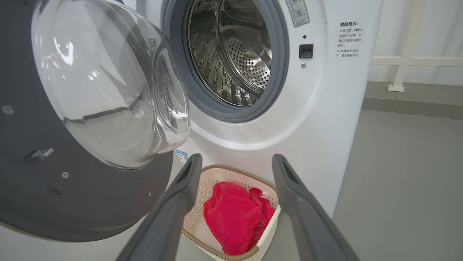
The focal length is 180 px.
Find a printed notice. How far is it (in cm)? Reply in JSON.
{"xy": [349, 33], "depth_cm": 24.1}
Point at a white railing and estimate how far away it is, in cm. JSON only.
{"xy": [404, 61], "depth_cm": 86.2}
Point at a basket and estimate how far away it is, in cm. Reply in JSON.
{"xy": [217, 173], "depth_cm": 59.8}
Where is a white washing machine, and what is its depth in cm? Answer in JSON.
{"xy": [290, 109], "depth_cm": 37.3}
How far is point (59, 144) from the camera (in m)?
0.175
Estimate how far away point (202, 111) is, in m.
0.535
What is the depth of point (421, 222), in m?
0.454
